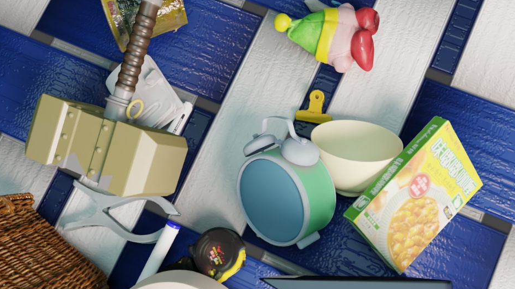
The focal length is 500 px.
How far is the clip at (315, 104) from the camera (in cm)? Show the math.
Opposite edges: (295, 118), (332, 118)
Physical size ~ 5.2 cm
Apparent size = 332 - 295 = 37 px
Distance = focal length * physical size / apparent size = 500 * 5.2 / 37 = 70.3 cm
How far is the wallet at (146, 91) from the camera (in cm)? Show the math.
Opposite edges: (118, 65), (162, 127)
Physical size ~ 11.0 cm
Apparent size = sqrt((162 - 118)**2 + (127 - 65)**2) = 76 px
Distance = focal length * physical size / apparent size = 500 * 11.0 / 76 = 72.4 cm
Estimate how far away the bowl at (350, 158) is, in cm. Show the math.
Opposite edges: (311, 140), (402, 141)
Physical size ~ 11.9 cm
Apparent size = sqrt((402 - 311)**2 + (141 - 140)**2) = 91 px
Distance = focal length * physical size / apparent size = 500 * 11.9 / 91 = 65.4 cm
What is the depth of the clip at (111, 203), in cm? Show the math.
Opposite edges: (75, 187), (174, 206)
Physical size ~ 14.2 cm
Apparent size = sqrt((174 - 75)**2 + (206 - 187)**2) = 101 px
Distance = focal length * physical size / apparent size = 500 * 14.2 / 101 = 70.3 cm
